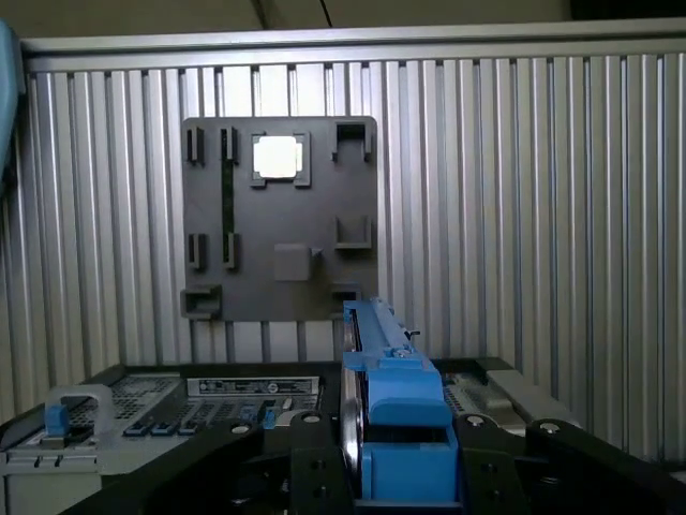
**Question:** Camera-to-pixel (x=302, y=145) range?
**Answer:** 437 mm

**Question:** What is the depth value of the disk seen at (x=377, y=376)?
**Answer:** 116 mm

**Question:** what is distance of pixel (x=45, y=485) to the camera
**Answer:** 297 mm

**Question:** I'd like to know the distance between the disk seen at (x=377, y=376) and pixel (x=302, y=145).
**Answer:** 359 mm

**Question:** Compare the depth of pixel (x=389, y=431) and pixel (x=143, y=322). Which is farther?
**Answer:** pixel (x=143, y=322)

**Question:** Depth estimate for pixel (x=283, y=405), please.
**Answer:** 407 mm

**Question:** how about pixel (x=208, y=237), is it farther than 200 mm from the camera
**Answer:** yes

